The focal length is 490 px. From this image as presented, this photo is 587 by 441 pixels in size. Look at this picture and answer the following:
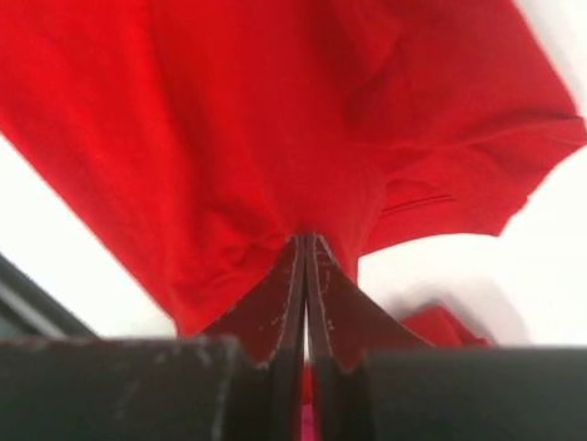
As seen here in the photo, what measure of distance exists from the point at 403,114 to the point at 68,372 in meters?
0.22

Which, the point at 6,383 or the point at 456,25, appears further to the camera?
the point at 456,25

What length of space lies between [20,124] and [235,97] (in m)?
0.11

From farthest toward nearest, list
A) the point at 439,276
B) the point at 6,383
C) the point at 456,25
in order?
1. the point at 439,276
2. the point at 456,25
3. the point at 6,383

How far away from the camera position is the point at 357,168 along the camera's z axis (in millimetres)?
245

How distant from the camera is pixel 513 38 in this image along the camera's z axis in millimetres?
216

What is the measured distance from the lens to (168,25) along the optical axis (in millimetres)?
218

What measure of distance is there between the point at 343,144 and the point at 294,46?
0.172ft

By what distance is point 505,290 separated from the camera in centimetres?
29.9

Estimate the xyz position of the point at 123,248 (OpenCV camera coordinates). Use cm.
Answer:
(-9.8, 1.6, 28.3)

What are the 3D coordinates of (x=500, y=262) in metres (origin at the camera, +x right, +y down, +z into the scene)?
(0.123, 0.025, 0.290)

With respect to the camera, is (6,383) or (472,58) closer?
(6,383)

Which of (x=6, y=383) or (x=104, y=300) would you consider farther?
(x=104, y=300)

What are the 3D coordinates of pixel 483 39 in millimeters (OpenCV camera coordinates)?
(88, -83, 219)

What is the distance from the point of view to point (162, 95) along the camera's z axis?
23.7 cm

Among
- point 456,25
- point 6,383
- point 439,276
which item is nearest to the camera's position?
point 6,383

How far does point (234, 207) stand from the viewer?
263 mm

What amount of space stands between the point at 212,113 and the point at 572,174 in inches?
7.32

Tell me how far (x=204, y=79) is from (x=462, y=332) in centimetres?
21.8

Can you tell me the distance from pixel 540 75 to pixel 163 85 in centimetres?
17.9

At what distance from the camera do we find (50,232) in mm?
284

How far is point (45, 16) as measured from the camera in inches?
8.58

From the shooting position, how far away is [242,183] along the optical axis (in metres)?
0.26
